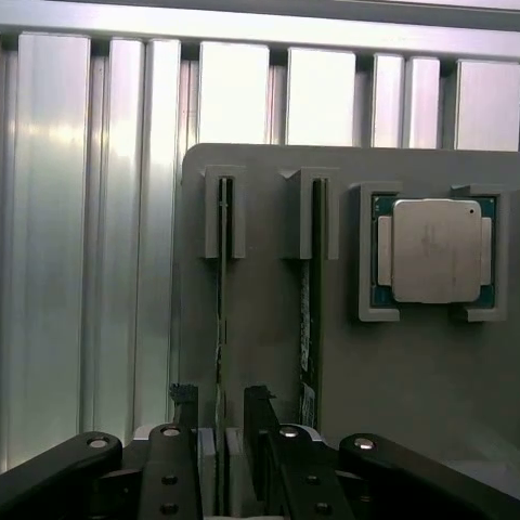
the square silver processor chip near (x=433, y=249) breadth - 0.04 m.
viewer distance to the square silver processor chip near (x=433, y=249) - 0.17 m.
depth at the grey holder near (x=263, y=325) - 0.18 m.
